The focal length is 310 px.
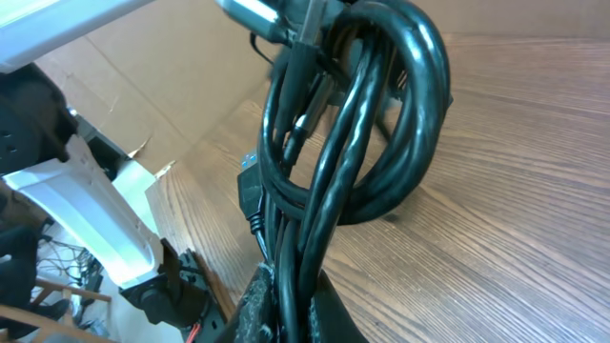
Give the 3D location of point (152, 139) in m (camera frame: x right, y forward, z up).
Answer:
(-0.434, 0.894, 0.088)

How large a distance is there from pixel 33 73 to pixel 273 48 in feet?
2.603

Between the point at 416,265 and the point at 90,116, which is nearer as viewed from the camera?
the point at 416,265

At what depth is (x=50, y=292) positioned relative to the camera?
172.8 cm

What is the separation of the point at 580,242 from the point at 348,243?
0.279m

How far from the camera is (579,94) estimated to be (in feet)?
1.502

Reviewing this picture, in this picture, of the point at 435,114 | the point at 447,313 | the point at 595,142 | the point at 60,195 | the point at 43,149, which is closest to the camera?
the point at 435,114

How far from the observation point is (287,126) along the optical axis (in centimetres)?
10.5

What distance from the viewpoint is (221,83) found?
0.951 meters

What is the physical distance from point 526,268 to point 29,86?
0.540m

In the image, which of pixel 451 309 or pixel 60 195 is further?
pixel 451 309

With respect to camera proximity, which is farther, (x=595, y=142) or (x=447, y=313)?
(x=595, y=142)

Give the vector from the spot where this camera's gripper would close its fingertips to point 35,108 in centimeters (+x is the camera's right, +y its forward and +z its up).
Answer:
(-23.2, 17.2, 8.9)

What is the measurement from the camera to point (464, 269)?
380 mm

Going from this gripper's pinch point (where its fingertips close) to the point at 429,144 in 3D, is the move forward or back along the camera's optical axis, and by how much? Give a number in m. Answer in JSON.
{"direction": "back", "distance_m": 0.023}

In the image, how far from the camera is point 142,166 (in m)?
0.897

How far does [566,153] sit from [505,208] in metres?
0.113

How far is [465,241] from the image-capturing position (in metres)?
0.400

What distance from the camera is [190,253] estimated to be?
612 millimetres

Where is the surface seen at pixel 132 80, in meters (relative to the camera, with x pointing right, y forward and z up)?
(-0.454, 0.818, 0.238)

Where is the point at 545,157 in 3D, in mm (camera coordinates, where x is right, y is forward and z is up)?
(335, 422, 17)

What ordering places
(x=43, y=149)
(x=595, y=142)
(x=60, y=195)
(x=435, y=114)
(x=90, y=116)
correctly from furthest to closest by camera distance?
(x=90, y=116), (x=595, y=142), (x=60, y=195), (x=43, y=149), (x=435, y=114)

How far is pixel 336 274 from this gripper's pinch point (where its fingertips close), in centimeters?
38.5

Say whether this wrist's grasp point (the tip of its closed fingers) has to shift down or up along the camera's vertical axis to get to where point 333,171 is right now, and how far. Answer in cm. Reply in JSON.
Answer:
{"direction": "up", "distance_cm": 3.4}

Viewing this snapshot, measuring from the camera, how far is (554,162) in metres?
0.412

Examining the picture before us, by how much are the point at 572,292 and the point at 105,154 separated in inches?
139.57

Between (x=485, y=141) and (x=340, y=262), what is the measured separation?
0.295 m
